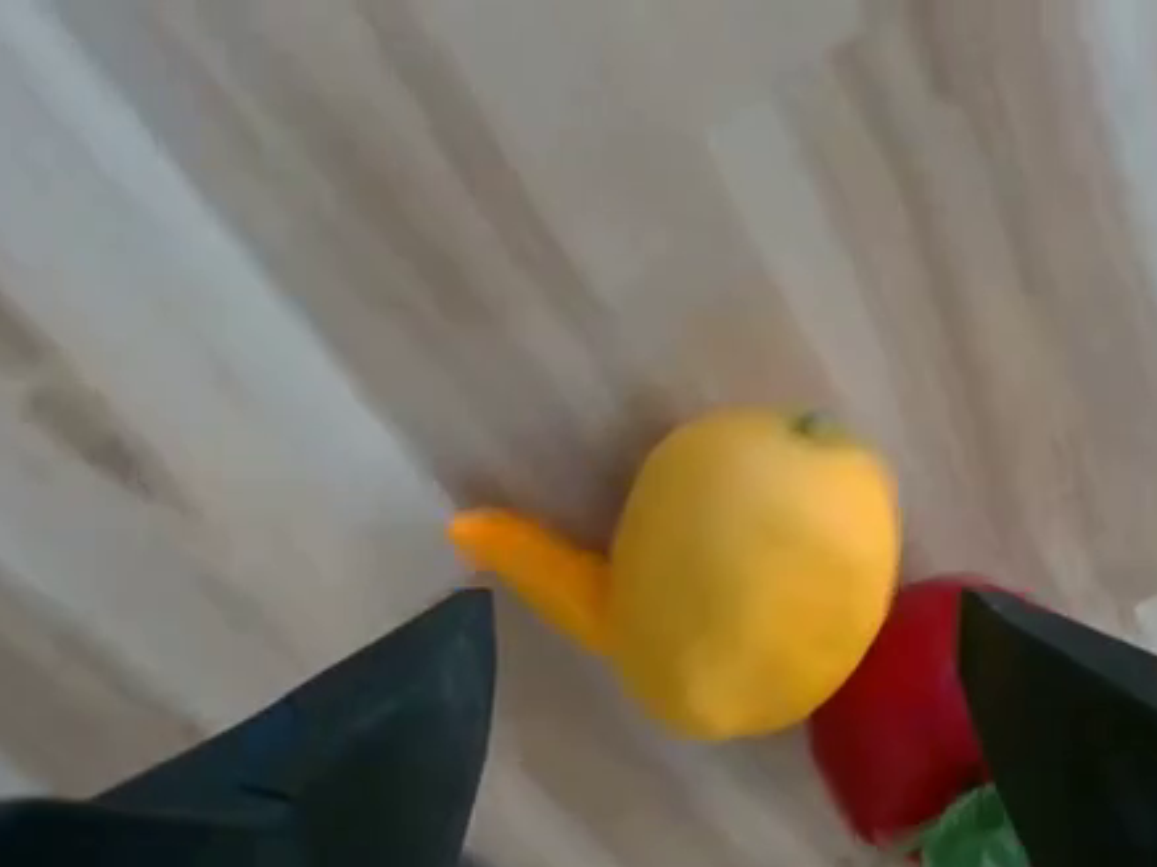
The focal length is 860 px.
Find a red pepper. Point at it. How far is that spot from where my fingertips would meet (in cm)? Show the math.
Where the fingertips would meet: pixel (742, 622), depth ≈ 10.9 cm
Red pepper: pixel (894, 744), depth ≈ 19.4 cm
Ahead = object depth − fingertip depth = 19.4 − 10.9 = 8.5 cm
Right of the fingertips ≈ 4.3 cm
Down from the fingertips ≈ 4.2 cm
Distance = √(ahead² + right² + down²) = √(8.5² + 4.3² + 4.2²) = 10.4 cm
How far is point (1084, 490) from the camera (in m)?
0.219
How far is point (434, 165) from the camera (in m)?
0.165
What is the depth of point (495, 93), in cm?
16.2
